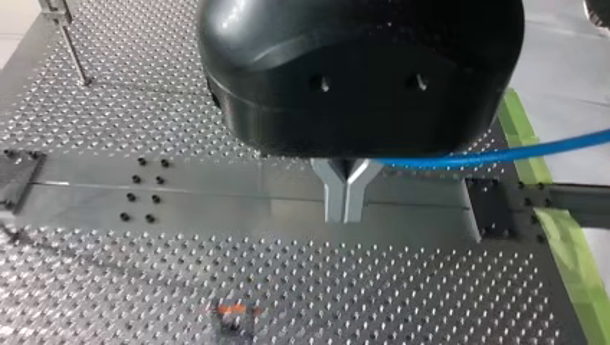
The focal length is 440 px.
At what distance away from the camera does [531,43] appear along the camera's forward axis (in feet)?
2.833

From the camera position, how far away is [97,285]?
48.3 cm

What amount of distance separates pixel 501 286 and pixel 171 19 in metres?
0.698

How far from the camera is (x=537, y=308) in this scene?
1.664 ft

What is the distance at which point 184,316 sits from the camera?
0.469 metres

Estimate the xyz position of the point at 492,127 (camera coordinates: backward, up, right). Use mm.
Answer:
(-696, 87, 292)

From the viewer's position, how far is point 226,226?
0.543 metres

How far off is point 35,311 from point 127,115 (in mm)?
299

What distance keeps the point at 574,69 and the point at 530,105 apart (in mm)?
168

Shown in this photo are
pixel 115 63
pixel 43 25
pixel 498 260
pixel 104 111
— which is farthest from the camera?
pixel 43 25

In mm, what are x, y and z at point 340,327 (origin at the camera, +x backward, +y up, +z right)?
(-477, -158, 34)

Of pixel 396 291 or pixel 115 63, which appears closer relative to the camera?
pixel 396 291

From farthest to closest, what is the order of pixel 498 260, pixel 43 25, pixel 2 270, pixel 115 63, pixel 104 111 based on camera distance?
pixel 43 25
pixel 115 63
pixel 104 111
pixel 498 260
pixel 2 270

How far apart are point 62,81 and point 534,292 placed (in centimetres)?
72.5

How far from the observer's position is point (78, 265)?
1.629 ft

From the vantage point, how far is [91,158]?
23.25 inches

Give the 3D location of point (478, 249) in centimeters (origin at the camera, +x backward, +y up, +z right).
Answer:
(-55.1, -8.4, 21.3)

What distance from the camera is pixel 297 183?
0.595 metres

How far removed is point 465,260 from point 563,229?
0.155m

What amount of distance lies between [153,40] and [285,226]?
439 mm

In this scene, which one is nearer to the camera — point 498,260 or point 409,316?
point 409,316

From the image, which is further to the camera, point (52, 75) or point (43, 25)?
point (43, 25)

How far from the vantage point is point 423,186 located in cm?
61.0
